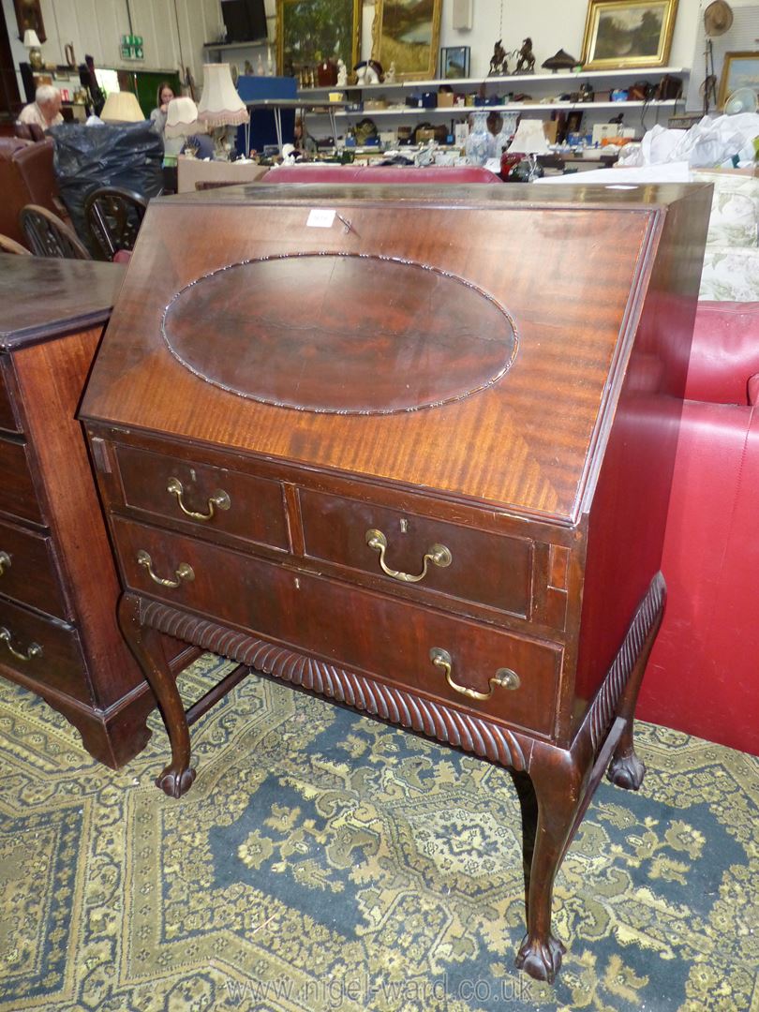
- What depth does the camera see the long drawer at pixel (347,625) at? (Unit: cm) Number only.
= 138
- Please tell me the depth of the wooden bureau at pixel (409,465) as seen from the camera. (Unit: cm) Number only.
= 120
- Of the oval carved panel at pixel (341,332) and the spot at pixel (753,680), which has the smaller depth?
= oval carved panel at pixel (341,332)
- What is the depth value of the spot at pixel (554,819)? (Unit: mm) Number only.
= 1317
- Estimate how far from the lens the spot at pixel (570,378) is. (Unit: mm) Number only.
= 1136
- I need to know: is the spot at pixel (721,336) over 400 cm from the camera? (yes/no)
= no
